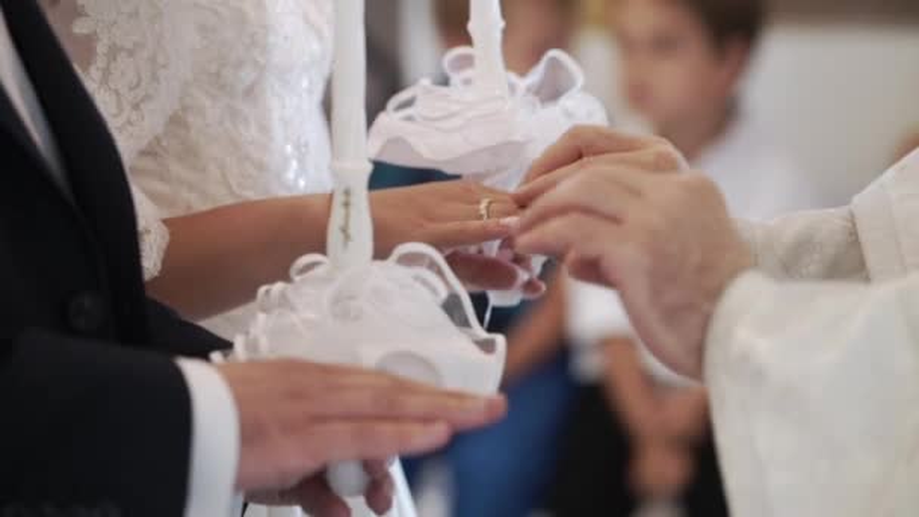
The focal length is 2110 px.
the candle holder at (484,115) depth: 1.41m.
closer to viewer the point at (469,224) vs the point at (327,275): The point at (327,275).
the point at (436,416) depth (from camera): 1.17m.
